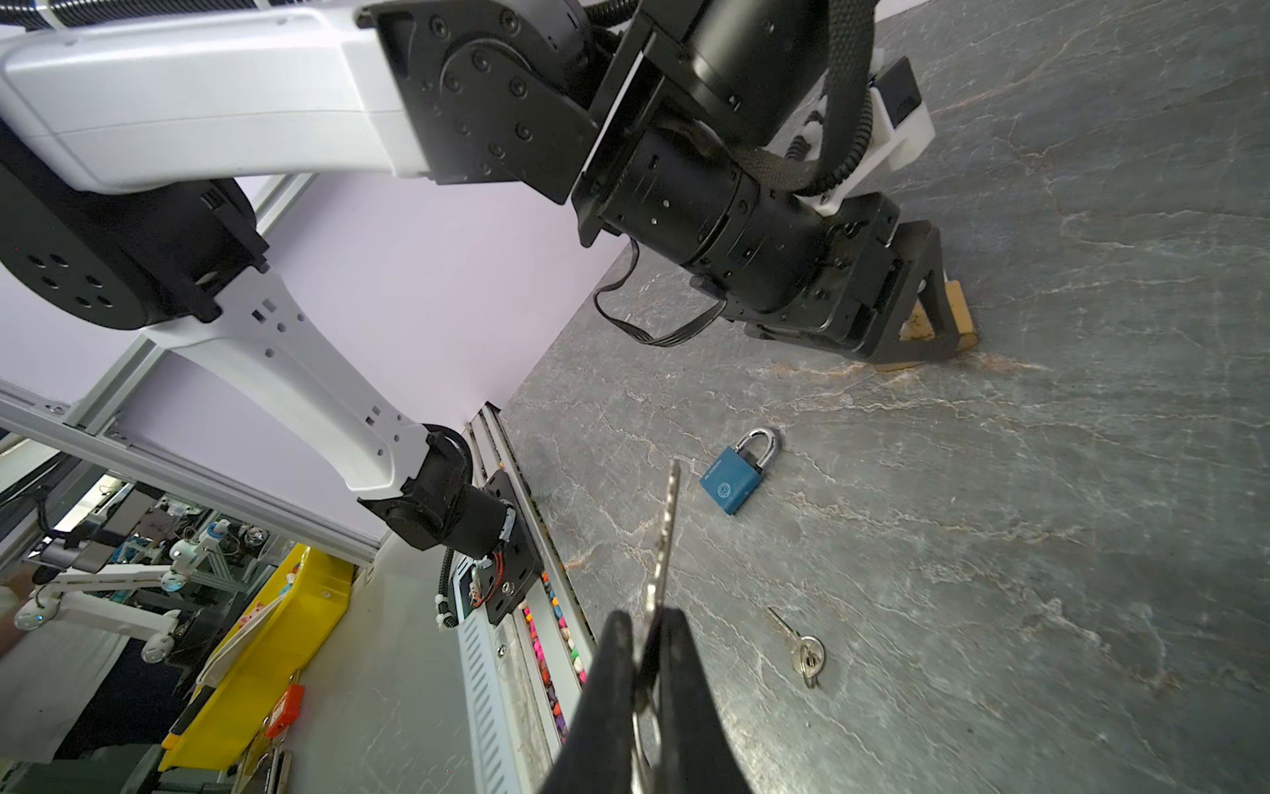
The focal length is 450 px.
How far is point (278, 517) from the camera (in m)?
0.658
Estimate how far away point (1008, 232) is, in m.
0.291
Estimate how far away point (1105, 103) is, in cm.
29.3
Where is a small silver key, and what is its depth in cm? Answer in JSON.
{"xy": [809, 649], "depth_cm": 23.8}
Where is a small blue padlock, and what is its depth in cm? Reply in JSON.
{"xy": [729, 481], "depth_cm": 31.6}
